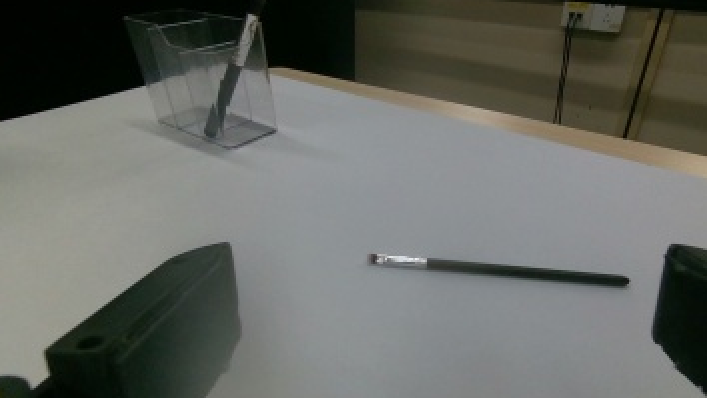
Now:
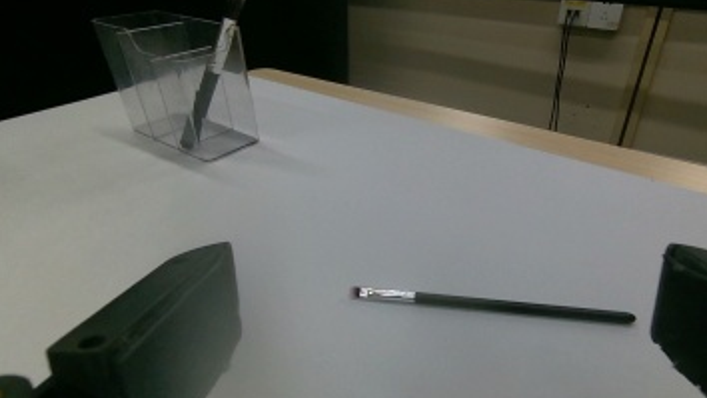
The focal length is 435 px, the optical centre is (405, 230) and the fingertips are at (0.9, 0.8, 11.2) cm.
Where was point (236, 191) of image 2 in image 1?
[257, 175]
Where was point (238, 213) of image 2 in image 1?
[260, 193]
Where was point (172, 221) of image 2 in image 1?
[199, 200]
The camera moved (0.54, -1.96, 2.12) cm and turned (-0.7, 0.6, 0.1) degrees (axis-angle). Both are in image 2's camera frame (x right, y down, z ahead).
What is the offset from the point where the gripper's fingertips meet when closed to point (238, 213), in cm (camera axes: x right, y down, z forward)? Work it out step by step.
Match in image 1: (260, 193)
Lens distortion: small
With the camera's turn undone = (260, 193) rotated by (0.7, -0.6, -0.1) degrees = (255, 188)
Disparity in y = 188 - 213 = -25 px
Pixels from centre = 188 - 230 = -42 px
Depth = (focal length · move down - pixels from centre · move ahead) / disparity = (435 · (-1.96) - (-42) · 2.12) / (-25) = (-852.6 - (-89.04)) / (-25) = -763.56 / (-25) = 30.5 cm
Right of the camera = (x - centre x) · depth / focal length = (238 - 405) · 30.5 / 435 = -11.7 cm
Down from the camera = (y - centre y) · depth / focal length = (213 - 230) · 30.5 / 435 = -1.2 cm
Offset = (right, down, depth) - fingertips = (-11.7, -1.2, 30.5) - (0.9, 0.8, 11.2) = (-12.6, -2.0, 19.3) cm
Between the fingers? no
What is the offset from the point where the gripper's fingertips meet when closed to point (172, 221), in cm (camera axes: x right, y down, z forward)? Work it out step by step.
Match in image 1: (199, 200)
Lens distortion: small
With the camera's turn undone = (199, 200) rotated by (0.7, -0.6, -0.1) degrees = (193, 195)
Disparity in y = 195 - 221 = -26 px
Pixels from centre = 195 - 230 = -35 px
Depth = (focal length · move down - pixels from centre · move ahead) / disparity = (435 · (-1.96) - (-35) · 2.12) / (-26) = (-852.6 - (-74.2)) / (-26) = -778.4 / (-26) = 29.9 cm
Right of the camera ≈ -16.1 cm
Down from the camera ≈ -0.7 cm
Offset = (right, down, depth) - fingertips = (-16.1, -0.7, 29.9) - (0.9, 0.8, 11.2) = (-17.0, -1.5, 18.7) cm
Between the fingers? no
